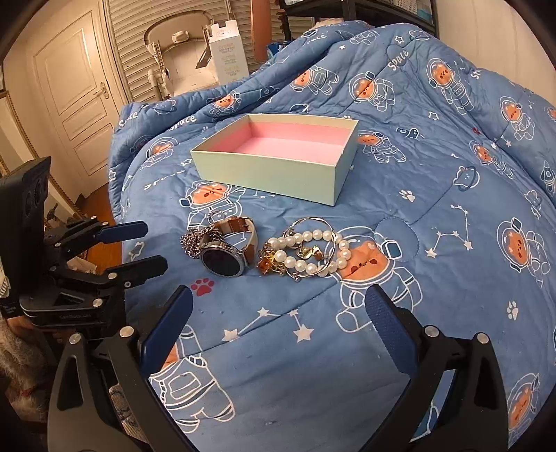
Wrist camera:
What's the camera's distance to the spot at x=282, y=187? Report lengths in cm. Use a full sentence.
The scene depth at the spot at x=282, y=187 is 23.9 centimetres.
I'm wondering how far the spot at x=349, y=131 is from the spot at x=183, y=85. Report lengths in cm. Use a full sentence.
The Euclidean distance from the spot at x=183, y=85 to the spot at x=349, y=131 measures 137.0 centimetres.
distance from camera to the spot at x=228, y=156? Report lengths in cm. Use a full sentence.
Measured from the camera, the spot at x=228, y=156 is 24.2 centimetres away.
which is nearer, the spot at x=349, y=131 or the spot at x=304, y=165
Use a full sentence.
The nearer to the camera, of the spot at x=349, y=131 and the spot at x=304, y=165, is the spot at x=304, y=165.
